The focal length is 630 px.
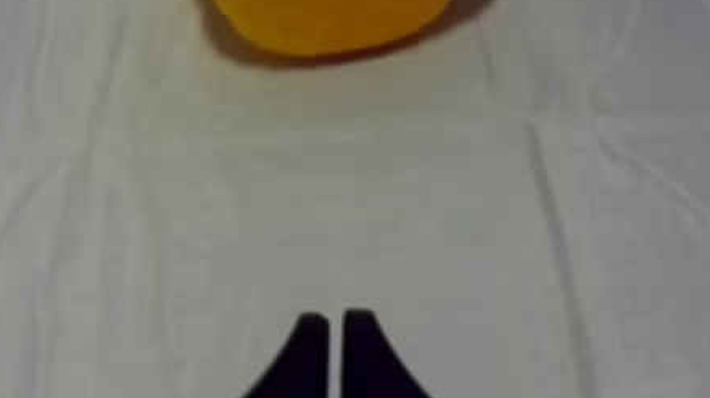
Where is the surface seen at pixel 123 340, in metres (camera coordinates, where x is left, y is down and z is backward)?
(0.100, 0.060, -0.251)

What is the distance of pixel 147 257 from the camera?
273 millimetres

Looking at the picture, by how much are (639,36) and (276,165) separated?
0.763 ft

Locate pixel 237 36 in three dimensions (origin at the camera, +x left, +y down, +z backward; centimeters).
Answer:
(6.8, -9.4, -34.9)

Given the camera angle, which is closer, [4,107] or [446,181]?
[446,181]

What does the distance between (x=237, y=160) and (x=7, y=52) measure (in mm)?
194

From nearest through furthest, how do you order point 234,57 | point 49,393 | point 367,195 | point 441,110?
point 49,393
point 367,195
point 441,110
point 234,57

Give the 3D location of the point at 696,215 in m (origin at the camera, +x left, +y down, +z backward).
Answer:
(-0.170, 0.007, -0.278)

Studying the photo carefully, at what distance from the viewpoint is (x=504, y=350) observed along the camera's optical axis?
24.6 cm

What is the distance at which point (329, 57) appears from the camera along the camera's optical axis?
337mm

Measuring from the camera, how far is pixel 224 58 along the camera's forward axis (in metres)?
0.339

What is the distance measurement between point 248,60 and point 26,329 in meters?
0.184

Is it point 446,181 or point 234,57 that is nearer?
point 446,181

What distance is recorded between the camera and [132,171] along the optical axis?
0.982 feet

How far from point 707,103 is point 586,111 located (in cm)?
8.1

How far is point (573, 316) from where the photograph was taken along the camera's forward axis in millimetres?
253

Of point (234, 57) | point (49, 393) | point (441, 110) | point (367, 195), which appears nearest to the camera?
point (49, 393)

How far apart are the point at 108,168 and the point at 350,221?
5.00 inches

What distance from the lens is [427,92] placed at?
0.321 meters

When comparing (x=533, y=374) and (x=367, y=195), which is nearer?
(x=533, y=374)

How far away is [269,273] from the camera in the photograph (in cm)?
26.8

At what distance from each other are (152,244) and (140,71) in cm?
11.4

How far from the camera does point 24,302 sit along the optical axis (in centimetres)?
26.1
